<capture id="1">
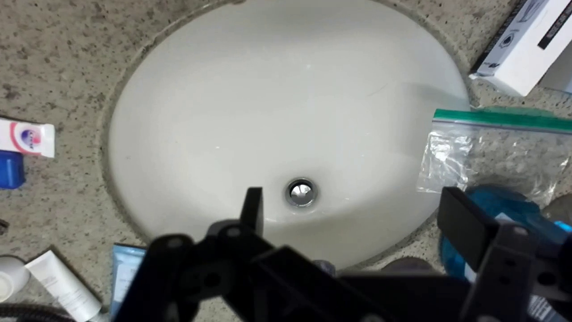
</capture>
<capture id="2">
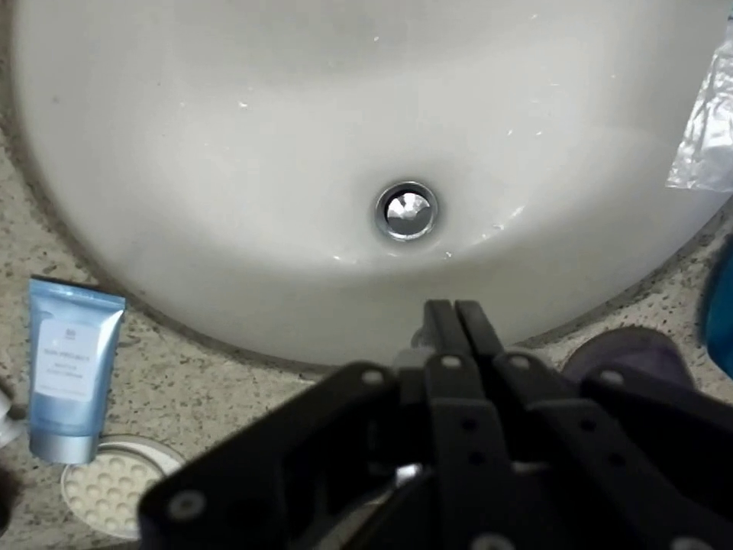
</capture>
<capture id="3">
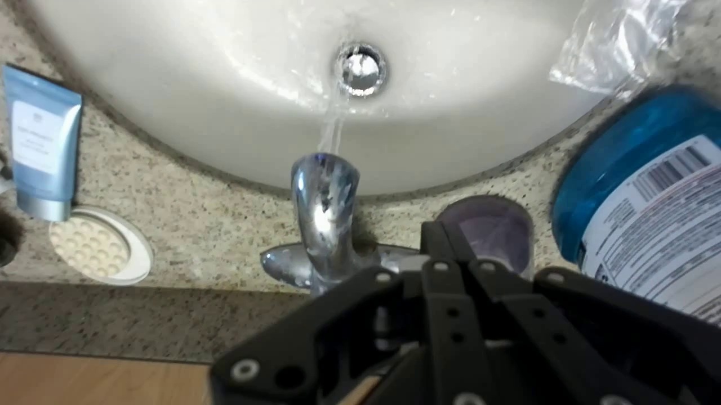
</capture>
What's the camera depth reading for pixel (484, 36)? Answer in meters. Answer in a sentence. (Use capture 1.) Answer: That's 0.338 m.
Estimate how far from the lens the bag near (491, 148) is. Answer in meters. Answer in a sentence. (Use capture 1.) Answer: That's 0.368 m.
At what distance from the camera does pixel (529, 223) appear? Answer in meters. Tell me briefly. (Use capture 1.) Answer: About 0.304 m.
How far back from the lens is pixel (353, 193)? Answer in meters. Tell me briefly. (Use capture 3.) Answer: Roughly 0.248 m.
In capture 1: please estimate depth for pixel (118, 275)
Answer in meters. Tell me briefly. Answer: Estimated at 0.390 m.
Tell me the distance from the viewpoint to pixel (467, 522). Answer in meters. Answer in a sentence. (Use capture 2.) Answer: Pixel (467, 522) sits about 0.074 m away.
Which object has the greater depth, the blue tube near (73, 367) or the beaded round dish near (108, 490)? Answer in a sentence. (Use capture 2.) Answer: It would be the beaded round dish.
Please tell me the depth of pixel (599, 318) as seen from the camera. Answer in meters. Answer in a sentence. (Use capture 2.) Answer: Pixel (599, 318) sits about 0.352 m away.
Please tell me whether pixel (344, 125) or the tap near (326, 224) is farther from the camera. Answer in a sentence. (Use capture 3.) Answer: Pixel (344, 125) lies farther out.
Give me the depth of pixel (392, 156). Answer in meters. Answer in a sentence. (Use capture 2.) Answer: It's 0.334 m away.
